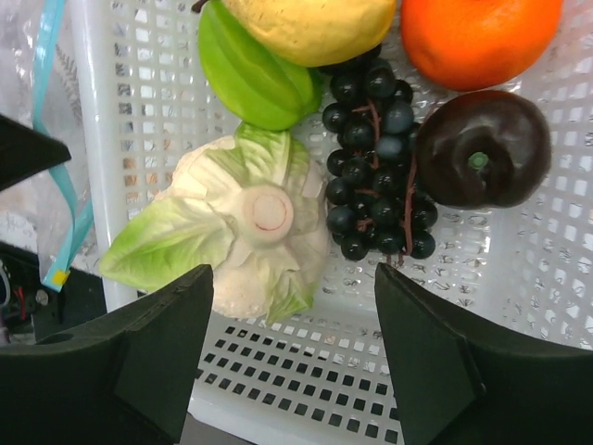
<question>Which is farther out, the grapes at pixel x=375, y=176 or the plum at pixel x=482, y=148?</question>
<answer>The grapes</answer>
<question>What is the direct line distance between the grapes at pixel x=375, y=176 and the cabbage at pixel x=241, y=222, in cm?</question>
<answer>Roughly 8.3 cm</answer>
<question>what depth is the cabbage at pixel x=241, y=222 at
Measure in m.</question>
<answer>Roughly 0.192 m</answer>
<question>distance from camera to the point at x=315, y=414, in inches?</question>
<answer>Roughly 8.2 in</answer>
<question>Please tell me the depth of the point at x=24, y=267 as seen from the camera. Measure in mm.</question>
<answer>Roughly 424 mm</answer>
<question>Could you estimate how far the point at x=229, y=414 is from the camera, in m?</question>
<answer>Roughly 0.212 m</answer>
